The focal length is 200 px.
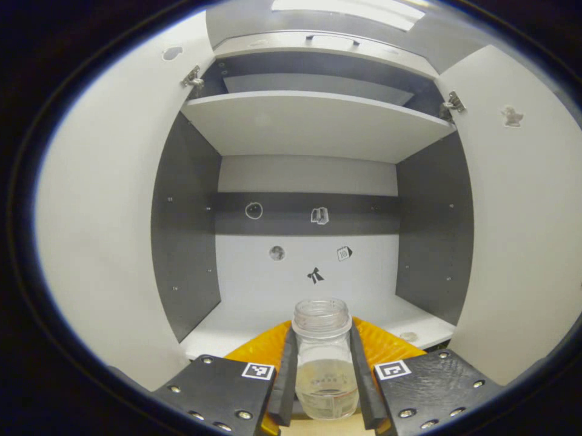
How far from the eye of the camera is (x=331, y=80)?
171 mm

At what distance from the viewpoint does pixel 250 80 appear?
172 mm

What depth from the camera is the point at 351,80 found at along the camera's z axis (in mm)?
165

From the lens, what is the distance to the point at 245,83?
177 millimetres

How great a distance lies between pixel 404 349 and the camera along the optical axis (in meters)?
0.074

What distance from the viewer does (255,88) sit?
189 millimetres
